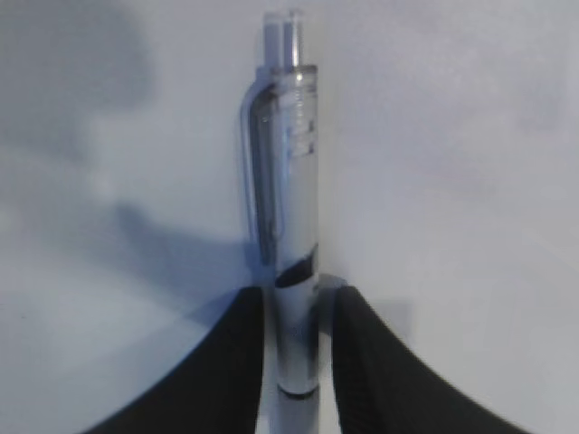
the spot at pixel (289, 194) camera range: 10.2 centimeters
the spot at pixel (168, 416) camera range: 6.5 centimeters
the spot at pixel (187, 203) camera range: 11.2 centimeters
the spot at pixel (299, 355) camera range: 11.4 centimeters
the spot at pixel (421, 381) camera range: 7.5 centimeters
